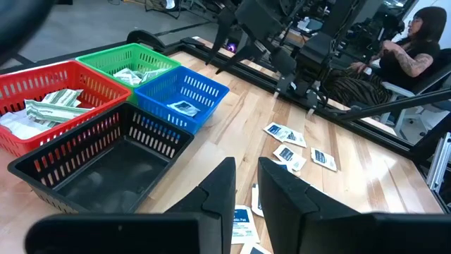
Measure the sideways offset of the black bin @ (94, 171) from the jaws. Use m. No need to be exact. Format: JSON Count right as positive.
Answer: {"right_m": -0.17}
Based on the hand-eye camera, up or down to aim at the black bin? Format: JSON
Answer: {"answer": "down"}
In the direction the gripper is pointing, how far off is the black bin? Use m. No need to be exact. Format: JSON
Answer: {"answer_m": 0.14}
